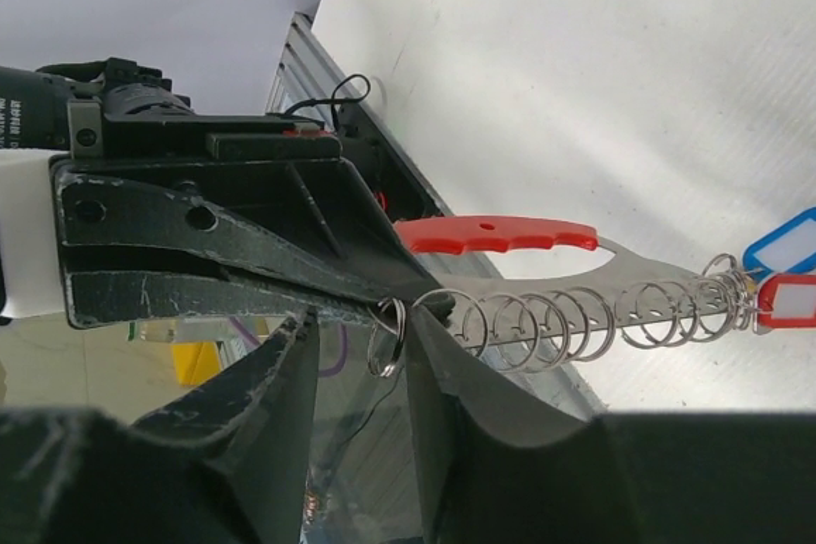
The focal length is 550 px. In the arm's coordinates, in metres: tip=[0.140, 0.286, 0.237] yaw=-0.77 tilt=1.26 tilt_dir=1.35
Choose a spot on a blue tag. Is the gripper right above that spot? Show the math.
Blue tag: at (785, 250)
Spot straight below the gripper: (746, 300)
Offset right in the image ≈ 0.017 m
Offset up in the image ≈ 0.024 m
Image right, in the arm's axes = (cos(yaw), sin(yaw)) = (cos(-0.77), sin(-0.77)) = (0.718, -0.696)
Image up, in the arm's axes = (-sin(yaw), cos(yaw)) = (0.696, 0.718)
Move = offset right · image right + offset up · image up = 0.017 · (0.718, -0.696) + 0.024 · (0.696, 0.718) = (0.029, 0.005) m
Goal = tip + move = (0.140, 0.286) + (0.029, 0.005) = (0.169, 0.291) m
Length of the move = √(0.029² + 0.005²) = 0.029 m
Lined up (within 0.02 m)? 0.029 ≥ 0.02, so no
